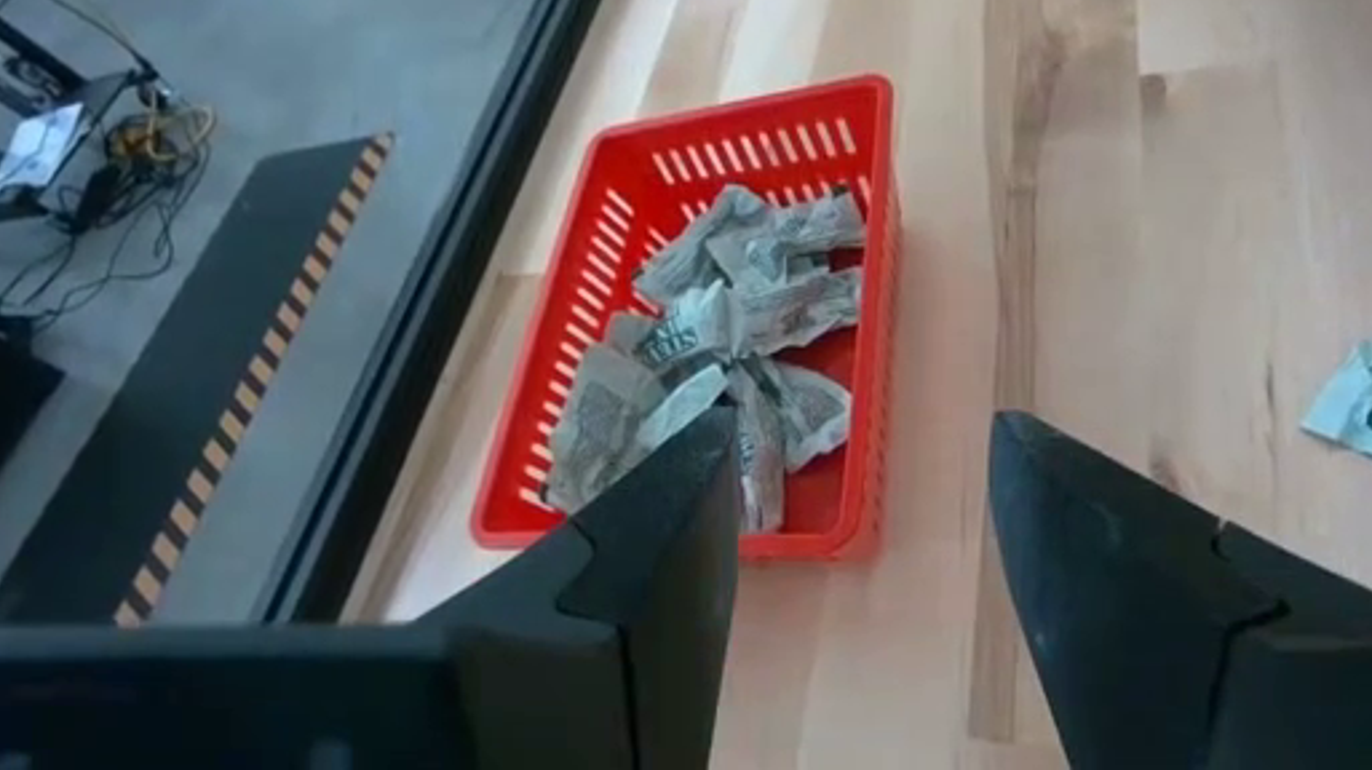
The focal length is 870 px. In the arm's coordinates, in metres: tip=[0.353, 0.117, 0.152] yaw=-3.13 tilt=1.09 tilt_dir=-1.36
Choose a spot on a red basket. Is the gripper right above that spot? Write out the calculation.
Red basket: pixel (795, 143)
Going straight down, the gripper lands at: (1046, 726)
Offset right in the image ≈ -0.042 m
Offset up in the image ≈ 0.174 m
Image right, in the arm's axes = (cos(yaw), sin(yaw)) = (cos(-3.13), sin(-3.13)) = (-1.000, -0.012)
Image up, in the arm's axes = (-sin(yaw), cos(yaw)) = (0.012, -1.000)
Move = offset right × image right + offset up × image up = -0.042 × (-1.000, -0.012) + 0.174 × (0.012, -1.000) = (0.044, -0.173) m
Target = tip + move = (0.353, 0.117) + (0.044, -0.173) = (0.397, -0.056) m
Length of the move = √(0.044² + (-0.173)²) = 0.179 m
Lined up (within 0.02 m)? 0.179 ≥ 0.02, so no
